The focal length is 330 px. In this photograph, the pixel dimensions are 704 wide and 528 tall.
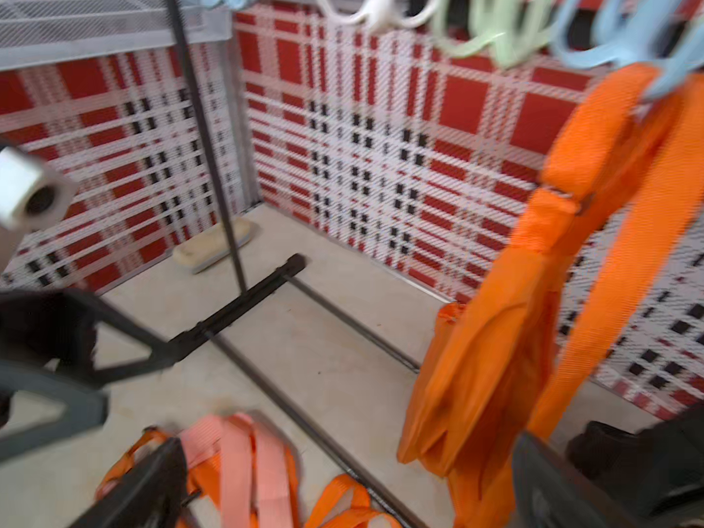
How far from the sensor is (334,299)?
67.0 centimetres

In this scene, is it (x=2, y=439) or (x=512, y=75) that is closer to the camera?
(x=2, y=439)

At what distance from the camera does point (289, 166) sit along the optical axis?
2.681 feet

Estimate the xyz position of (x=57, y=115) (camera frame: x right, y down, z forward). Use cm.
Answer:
(-49.4, -23.0, 53.9)

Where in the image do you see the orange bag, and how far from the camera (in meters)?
[494,348], 0.239 meters

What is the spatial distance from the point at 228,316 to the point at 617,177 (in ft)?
1.896

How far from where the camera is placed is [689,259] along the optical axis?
44.4cm

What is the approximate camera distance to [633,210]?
7.53 inches

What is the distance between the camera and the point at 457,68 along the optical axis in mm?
492

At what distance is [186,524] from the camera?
38.0 cm

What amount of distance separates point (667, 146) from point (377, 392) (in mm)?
452

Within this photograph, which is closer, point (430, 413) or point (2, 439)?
point (2, 439)

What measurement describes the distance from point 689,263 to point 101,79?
0.940 m

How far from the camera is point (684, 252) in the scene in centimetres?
44.5

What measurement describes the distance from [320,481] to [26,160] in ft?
1.431

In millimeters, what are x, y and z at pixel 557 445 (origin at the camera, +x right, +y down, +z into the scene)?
(300, 250, 489)

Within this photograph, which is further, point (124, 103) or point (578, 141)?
point (124, 103)

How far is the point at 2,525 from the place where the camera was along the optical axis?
37.3 cm
